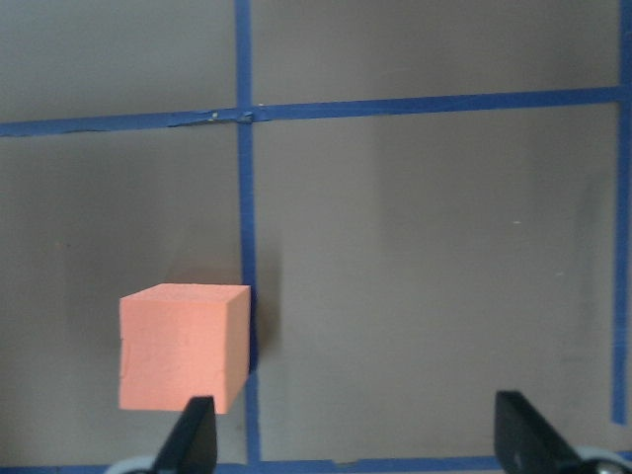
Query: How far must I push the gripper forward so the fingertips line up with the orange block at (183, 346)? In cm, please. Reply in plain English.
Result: Only counting the approach direction, the orange block at (183, 346) is forward of the fingertip plane by 8.8 centimetres.
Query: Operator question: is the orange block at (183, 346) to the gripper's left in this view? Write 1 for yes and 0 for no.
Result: 1
